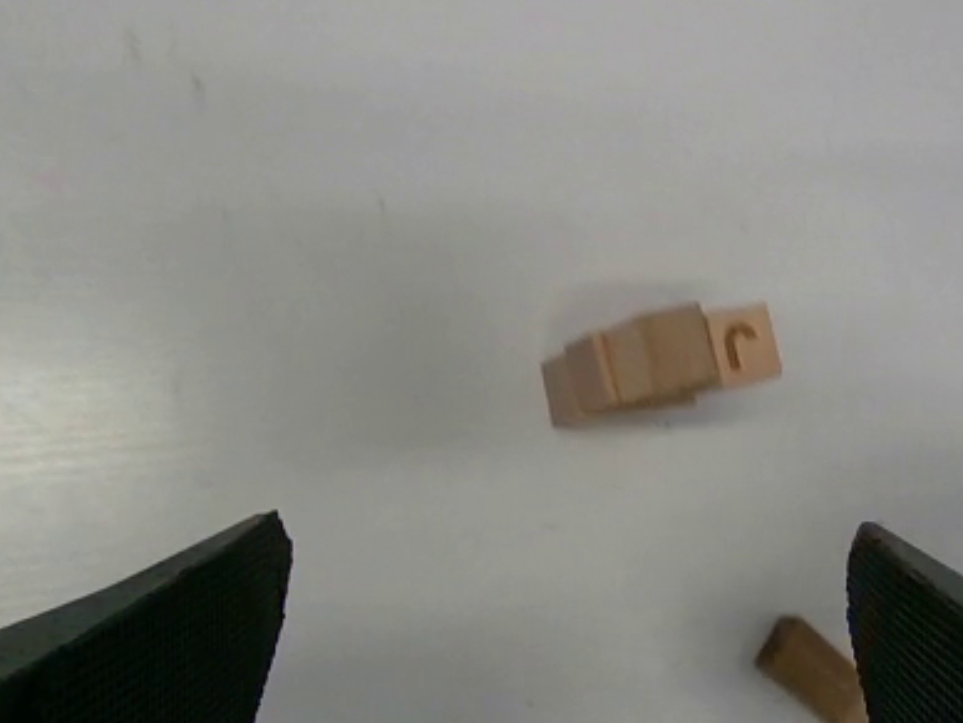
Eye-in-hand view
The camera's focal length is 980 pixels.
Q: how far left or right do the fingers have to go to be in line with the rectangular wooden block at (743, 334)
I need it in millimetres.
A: Roughly 60 millimetres to the right.
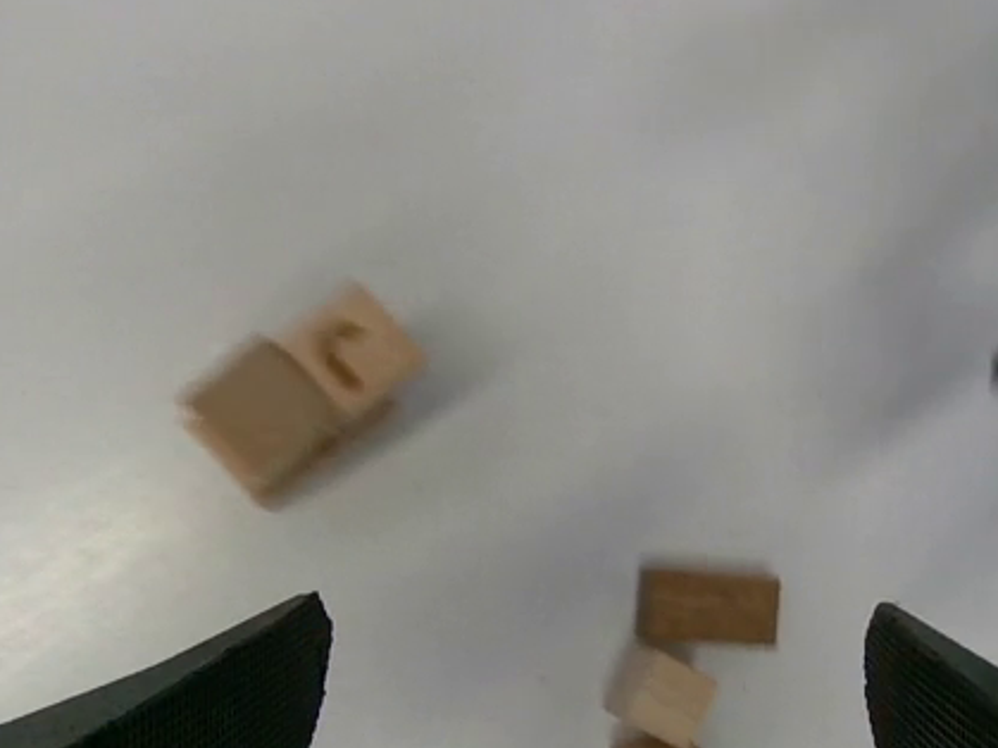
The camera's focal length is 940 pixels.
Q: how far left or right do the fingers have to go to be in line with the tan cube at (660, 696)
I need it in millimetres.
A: Roughly 17 millimetres to the right.
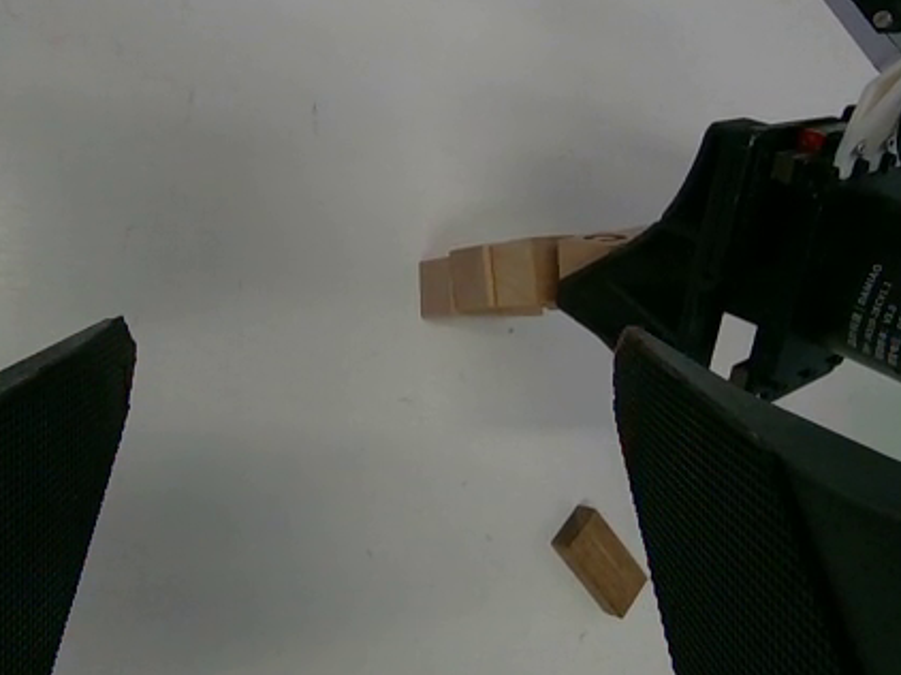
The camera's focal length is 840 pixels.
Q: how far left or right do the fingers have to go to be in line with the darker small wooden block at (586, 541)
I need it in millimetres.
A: Roughly 108 millimetres to the right.
